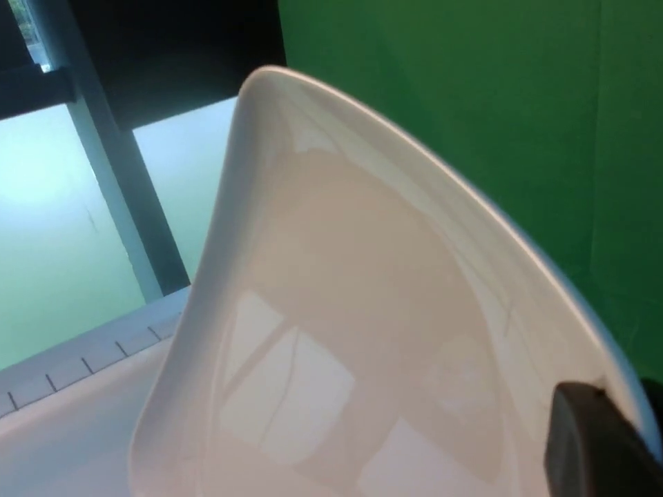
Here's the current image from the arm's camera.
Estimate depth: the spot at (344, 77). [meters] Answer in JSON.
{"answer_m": 0.479}

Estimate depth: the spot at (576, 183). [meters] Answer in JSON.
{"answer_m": 0.327}

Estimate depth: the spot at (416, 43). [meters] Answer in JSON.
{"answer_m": 0.391}

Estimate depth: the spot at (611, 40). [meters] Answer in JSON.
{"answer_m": 0.279}

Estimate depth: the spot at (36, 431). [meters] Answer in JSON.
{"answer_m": 0.426}

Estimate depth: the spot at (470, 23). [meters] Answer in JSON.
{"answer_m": 0.346}

